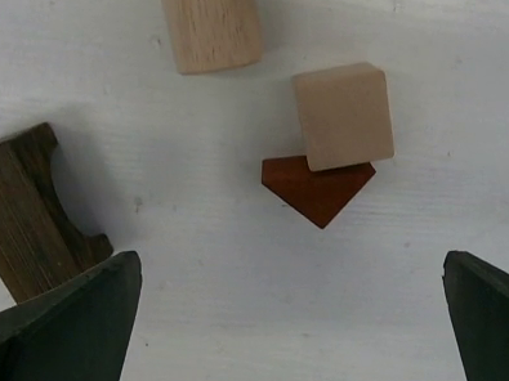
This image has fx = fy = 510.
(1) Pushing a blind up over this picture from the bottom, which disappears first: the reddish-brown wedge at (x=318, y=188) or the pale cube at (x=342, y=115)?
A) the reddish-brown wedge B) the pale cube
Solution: A) the reddish-brown wedge
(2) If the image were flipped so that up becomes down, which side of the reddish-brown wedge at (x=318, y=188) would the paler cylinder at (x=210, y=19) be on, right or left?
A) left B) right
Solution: A) left
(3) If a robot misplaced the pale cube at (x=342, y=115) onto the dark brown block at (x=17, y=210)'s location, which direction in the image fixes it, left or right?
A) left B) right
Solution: B) right
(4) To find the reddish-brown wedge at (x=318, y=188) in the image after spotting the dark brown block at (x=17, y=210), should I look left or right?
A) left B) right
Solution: B) right
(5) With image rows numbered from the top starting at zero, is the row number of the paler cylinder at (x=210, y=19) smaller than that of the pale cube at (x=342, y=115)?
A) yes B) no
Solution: A) yes
